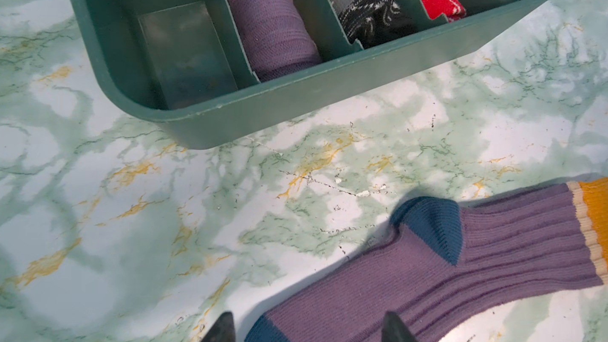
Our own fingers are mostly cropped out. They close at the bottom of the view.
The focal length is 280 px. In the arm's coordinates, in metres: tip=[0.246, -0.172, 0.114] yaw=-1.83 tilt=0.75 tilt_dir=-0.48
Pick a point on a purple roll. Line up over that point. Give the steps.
Purple roll: pixel (265, 10)
Where the gripper would land: (271, 285)
Offset right in the picture ≈ -0.014 m
Offset up in the picture ≈ 0.148 m
Picture right, in the arm's axes = (cos(yaw), sin(yaw)) = (cos(-1.83), sin(-1.83)) = (-0.256, -0.967)
Picture up, in the arm's axes = (-sin(yaw), cos(yaw)) = (0.967, -0.256)
Move = offset right · picture right + offset up · picture up = -0.014 · (-0.256, -0.967) + 0.148 · (0.967, -0.256) = (0.147, -0.024) m
Goal = tip + move = (0.246, -0.172) + (0.147, -0.024) = (0.393, -0.196) m
Length of the move = √(0.147² + (-0.024)²) = 0.149 m
Lined up before moving (within 0.02 m)? 0.149 ≥ 0.02, so no
